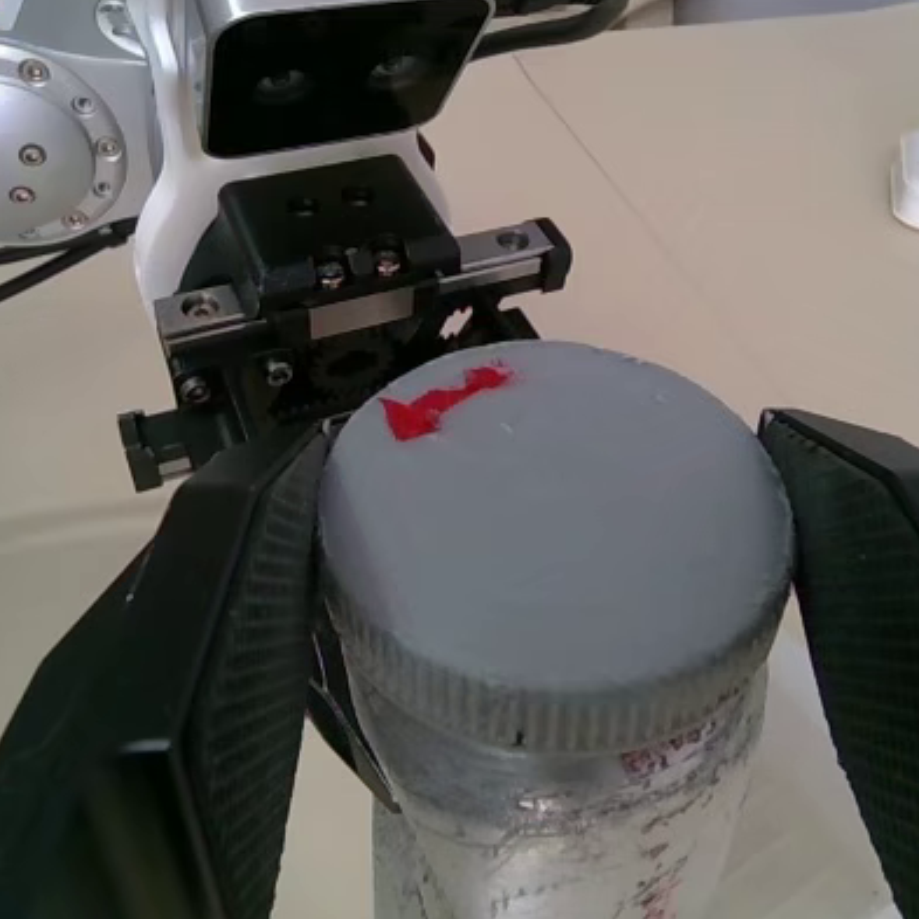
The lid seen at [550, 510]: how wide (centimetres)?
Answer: 4.5 centimetres
